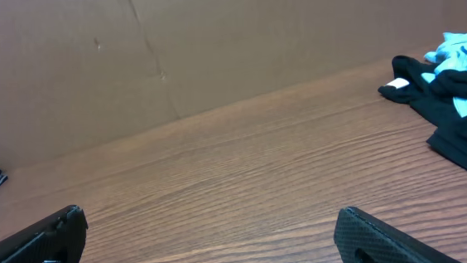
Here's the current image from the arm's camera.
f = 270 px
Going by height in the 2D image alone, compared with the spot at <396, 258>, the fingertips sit higher.
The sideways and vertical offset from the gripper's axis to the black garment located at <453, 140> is 11.0 inches to the right and 3.0 inches down.
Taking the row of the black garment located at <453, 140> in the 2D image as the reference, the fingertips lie below it.
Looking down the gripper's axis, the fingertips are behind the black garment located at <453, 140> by 7.9 inches.
